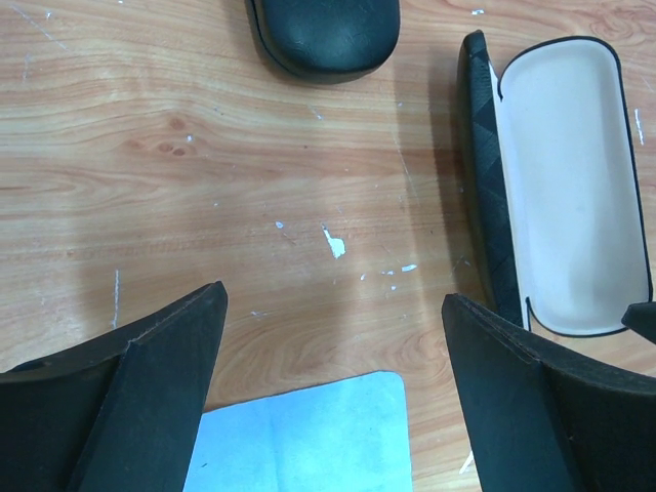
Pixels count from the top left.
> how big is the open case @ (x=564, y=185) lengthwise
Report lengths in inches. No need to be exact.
6
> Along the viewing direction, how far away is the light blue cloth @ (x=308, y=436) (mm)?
181
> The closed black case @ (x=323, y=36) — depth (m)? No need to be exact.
0.15
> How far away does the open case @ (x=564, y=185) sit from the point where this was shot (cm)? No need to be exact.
22
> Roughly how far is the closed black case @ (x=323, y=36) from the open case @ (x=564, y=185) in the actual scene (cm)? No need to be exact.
15
